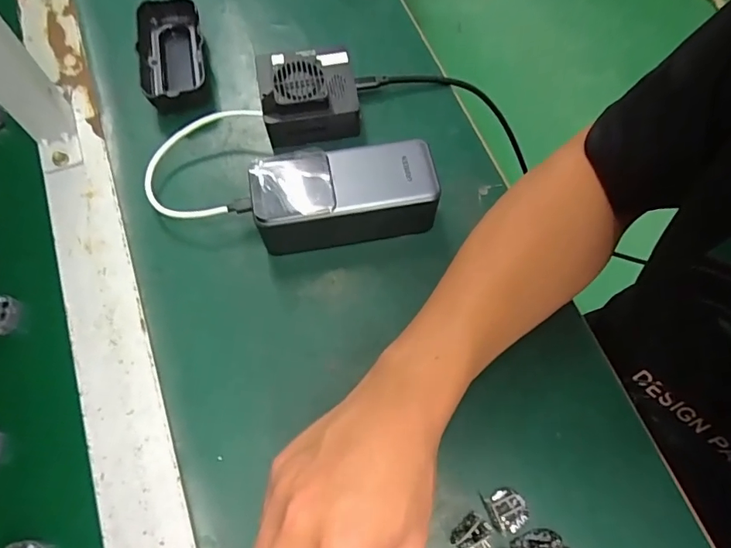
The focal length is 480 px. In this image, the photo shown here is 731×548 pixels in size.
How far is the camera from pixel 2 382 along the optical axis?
350 millimetres

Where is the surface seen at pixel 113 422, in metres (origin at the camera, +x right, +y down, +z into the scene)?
(-0.163, 0.096, 0.324)

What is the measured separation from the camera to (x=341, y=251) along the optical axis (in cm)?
36.5

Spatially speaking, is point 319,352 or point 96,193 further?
point 96,193

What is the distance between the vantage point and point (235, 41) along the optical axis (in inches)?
17.65

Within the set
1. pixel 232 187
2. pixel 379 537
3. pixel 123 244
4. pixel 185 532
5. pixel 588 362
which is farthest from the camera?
pixel 232 187

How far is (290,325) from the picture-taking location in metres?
0.347

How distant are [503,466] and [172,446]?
0.715 feet

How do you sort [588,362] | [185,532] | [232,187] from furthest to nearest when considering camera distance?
[232,187] → [588,362] → [185,532]

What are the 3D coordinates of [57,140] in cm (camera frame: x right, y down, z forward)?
(-24.6, -10.7, 40.1)

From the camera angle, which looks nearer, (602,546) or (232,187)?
(602,546)

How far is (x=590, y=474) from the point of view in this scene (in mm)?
322

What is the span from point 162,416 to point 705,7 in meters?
2.158

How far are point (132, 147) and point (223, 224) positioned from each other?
0.112 m

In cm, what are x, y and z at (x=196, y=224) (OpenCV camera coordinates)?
(-12.5, -3.7, 36.6)

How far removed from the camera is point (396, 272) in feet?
1.195

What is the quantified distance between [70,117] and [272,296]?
0.759ft

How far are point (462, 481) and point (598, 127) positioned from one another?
25.3cm

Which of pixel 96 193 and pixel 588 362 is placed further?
pixel 96 193

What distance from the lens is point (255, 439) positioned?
32.2cm

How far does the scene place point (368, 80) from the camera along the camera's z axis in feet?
1.365

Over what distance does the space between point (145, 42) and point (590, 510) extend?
0.507m

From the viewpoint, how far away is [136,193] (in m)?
0.379
